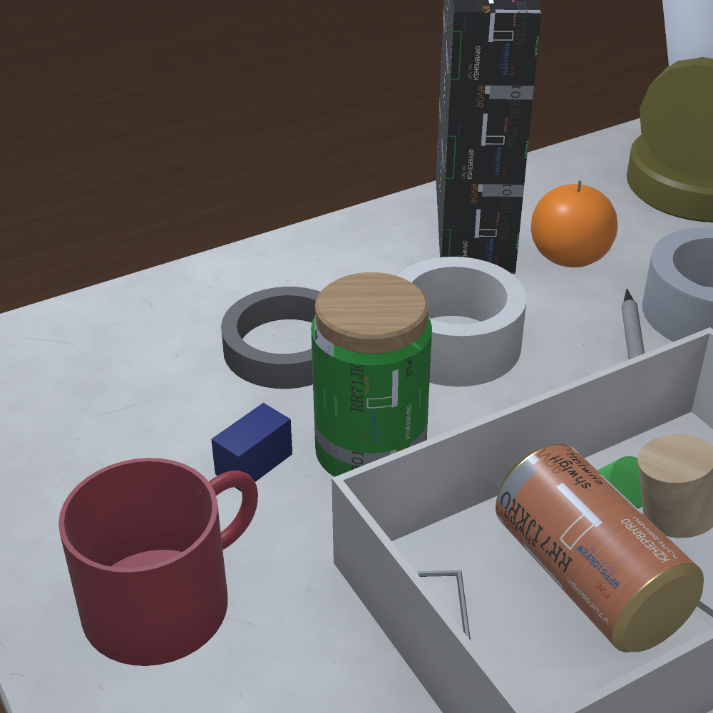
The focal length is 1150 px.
Camera distance of the box located at (485, 125)?
a) 1538 mm
b) 2640 mm
c) 896 mm
d) 4533 mm

c)

what depth is the can located at (599, 548) at
a) 652 mm
b) 459 mm
c) 926 mm

a)

How much farther from the viewer is the spot at (16, 101) than the block located at (253, 443)?
a) 3214 mm
b) 6876 mm
c) 2198 mm
d) 4701 mm

c)

Which has the lower depth value, the spot at (543, 189) or the spot at (544, 3)?
a) the spot at (544, 3)
b) the spot at (543, 189)

b)

Can you tell how far the spot at (439, 632) is from the camera?
a) 853 mm
b) 608 mm
c) 433 mm
d) 1198 mm

b)

Which is nearer in depth, the spot at (230, 368) or the spot at (517, 459)?
a) the spot at (517, 459)
b) the spot at (230, 368)

a)

